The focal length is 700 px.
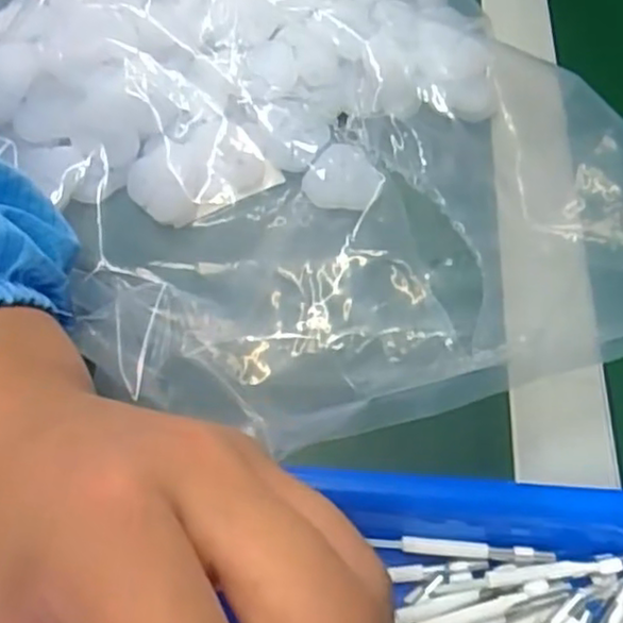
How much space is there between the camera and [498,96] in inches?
13.87

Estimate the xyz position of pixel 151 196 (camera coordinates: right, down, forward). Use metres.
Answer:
(-0.077, -0.057, 0.332)

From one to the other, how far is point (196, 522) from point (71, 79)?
250 mm

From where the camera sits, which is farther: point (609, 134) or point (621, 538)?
point (609, 134)

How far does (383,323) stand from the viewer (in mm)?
308

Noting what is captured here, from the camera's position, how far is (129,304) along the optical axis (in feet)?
1.006

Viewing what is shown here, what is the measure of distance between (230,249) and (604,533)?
0.186m

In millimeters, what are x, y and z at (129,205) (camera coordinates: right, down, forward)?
(-89, -53, 336)

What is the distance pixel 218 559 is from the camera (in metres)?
0.160

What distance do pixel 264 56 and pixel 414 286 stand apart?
14.1cm

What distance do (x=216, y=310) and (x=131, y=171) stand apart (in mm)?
85

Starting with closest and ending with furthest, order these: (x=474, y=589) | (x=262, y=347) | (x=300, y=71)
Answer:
(x=474, y=589), (x=262, y=347), (x=300, y=71)

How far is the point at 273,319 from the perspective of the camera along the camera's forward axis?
31.2 cm

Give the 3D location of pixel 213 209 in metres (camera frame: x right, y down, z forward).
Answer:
(-0.047, -0.051, 0.333)

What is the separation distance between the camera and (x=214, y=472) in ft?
0.555

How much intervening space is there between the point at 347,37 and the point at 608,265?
15.4 centimetres

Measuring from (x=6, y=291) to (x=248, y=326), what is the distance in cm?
10.3

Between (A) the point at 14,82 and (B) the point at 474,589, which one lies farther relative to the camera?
(A) the point at 14,82

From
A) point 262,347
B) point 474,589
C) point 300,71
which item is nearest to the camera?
point 474,589

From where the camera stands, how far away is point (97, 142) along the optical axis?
1.067ft

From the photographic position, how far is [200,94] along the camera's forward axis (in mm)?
307

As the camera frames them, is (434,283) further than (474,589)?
Yes

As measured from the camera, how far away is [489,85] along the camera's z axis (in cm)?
35.1
